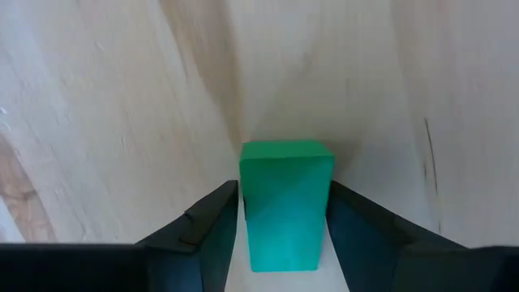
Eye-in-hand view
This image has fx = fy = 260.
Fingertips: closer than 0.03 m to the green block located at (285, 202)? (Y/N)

Y

